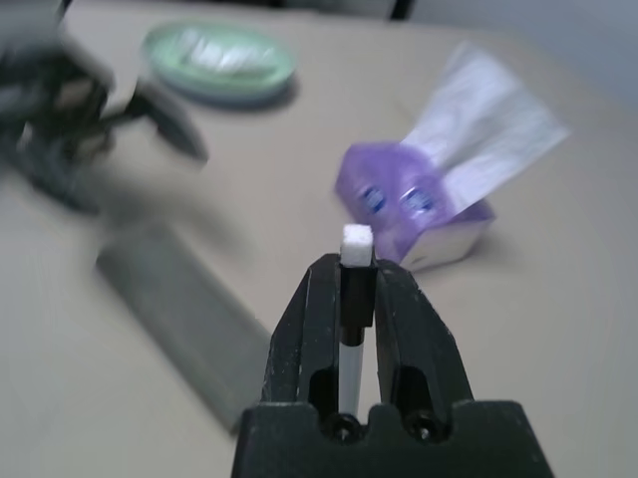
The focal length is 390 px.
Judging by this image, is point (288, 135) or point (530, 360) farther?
point (288, 135)

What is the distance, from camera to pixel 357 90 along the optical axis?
58.8 cm

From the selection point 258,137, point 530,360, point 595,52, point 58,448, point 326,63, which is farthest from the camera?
point 595,52

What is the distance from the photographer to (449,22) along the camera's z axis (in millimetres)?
1680

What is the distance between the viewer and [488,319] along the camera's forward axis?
0.344m

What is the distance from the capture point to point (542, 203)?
19.44 inches

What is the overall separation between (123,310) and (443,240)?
25.6 cm

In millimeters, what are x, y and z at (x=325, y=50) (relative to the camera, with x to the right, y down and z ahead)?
(19, -317, 664)

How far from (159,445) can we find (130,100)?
0.708 feet

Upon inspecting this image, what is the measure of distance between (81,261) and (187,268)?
0.083 metres

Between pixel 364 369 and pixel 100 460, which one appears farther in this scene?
pixel 364 369

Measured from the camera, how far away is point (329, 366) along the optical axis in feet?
0.261

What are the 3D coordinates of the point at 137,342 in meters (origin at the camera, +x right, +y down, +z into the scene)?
(-0.117, 0.069, 0.258)

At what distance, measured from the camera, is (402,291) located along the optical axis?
103mm

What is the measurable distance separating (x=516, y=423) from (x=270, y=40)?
1.945 ft

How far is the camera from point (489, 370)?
0.308 meters

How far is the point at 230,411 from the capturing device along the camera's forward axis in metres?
0.219
